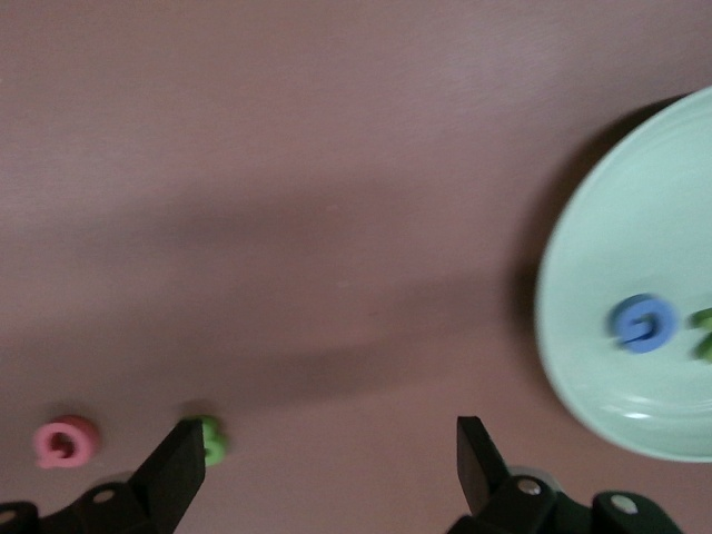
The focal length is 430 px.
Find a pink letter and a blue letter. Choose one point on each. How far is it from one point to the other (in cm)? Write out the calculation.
Pink letter: at (67, 442), depth ≈ 26.7 cm
Blue letter: at (644, 323), depth ≈ 22.9 cm
Offset in the image plane ≈ 34.5 cm
Depth offset = 26.7 - 22.9 = 3.8 cm
Distance = √(offset in the image plane² + depth offset²) = √(34.5² + 3.8²) = 34.7 cm
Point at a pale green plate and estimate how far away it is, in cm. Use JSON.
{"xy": [623, 223], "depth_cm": 22.0}
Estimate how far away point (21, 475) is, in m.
0.275
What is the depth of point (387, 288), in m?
0.236
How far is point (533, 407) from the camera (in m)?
0.254
